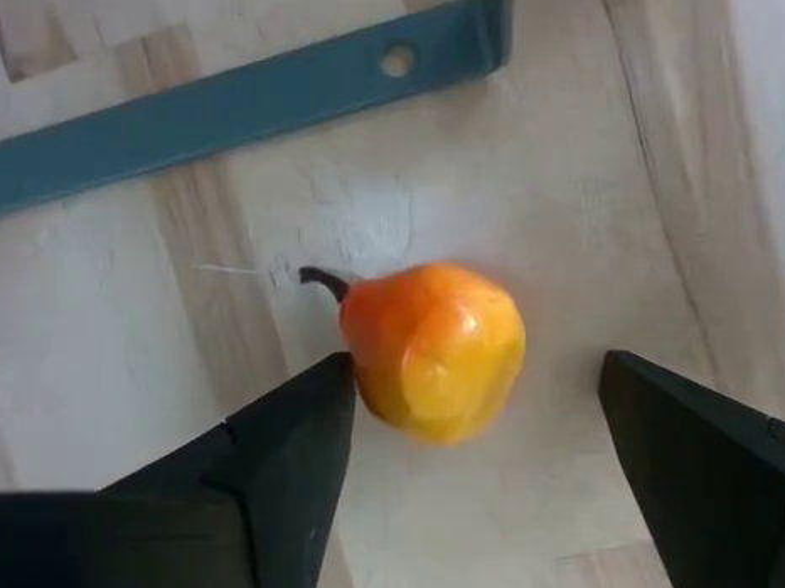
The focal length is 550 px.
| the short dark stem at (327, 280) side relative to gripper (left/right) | Left |
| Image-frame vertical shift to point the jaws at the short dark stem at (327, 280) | Up |
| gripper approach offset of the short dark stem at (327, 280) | 1 centimetre |
